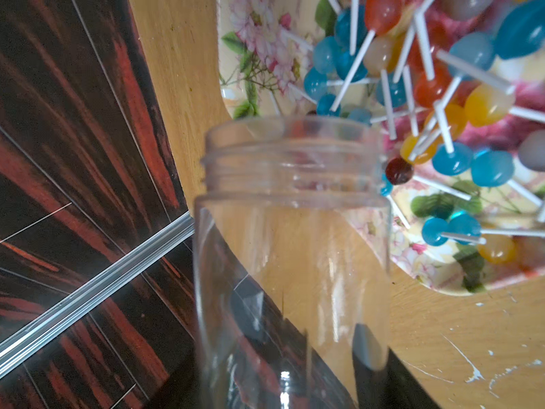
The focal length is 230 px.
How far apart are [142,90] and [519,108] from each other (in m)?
0.364

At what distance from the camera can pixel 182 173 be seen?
389 mm

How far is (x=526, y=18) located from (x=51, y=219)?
0.459 metres

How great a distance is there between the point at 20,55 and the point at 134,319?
0.469 m

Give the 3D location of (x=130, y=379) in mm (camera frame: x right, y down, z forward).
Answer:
(-274, 319, 460)

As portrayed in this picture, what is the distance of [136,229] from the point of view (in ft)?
1.543

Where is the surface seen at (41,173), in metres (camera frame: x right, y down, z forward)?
(-0.267, -0.033, 0.284)

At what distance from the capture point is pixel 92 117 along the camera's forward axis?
0.942 feet

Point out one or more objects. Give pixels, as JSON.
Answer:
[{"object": "clear jar", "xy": [290, 248]}]

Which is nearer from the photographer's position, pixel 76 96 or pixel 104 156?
pixel 76 96

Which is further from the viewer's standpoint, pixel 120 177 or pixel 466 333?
pixel 120 177

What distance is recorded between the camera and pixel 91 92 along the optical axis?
10.70 inches

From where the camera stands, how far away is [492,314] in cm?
13.6

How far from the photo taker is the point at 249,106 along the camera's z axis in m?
0.180

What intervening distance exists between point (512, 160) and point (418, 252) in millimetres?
75

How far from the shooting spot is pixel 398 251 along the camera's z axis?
6.15 inches

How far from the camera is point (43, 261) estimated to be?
355 millimetres

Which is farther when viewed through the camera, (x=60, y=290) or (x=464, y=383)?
(x=60, y=290)
